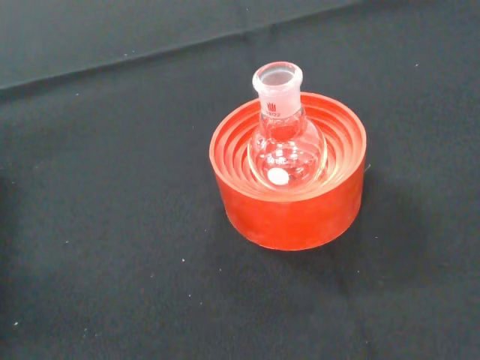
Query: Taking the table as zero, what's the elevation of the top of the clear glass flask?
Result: 3.8 in.
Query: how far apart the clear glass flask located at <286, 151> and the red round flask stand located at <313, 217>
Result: 1.6 in.
